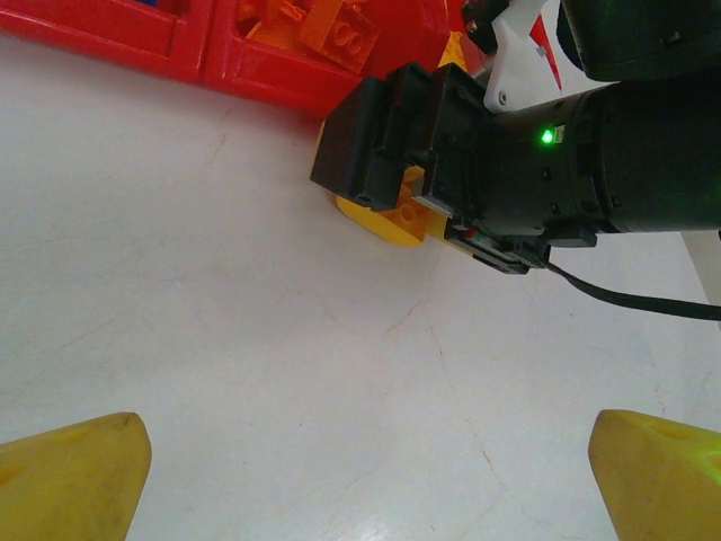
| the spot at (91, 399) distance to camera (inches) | 7.4 |
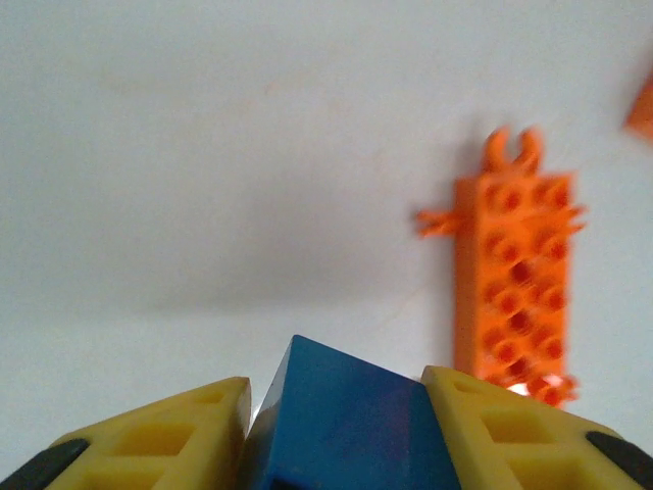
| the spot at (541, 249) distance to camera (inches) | 5.0 |
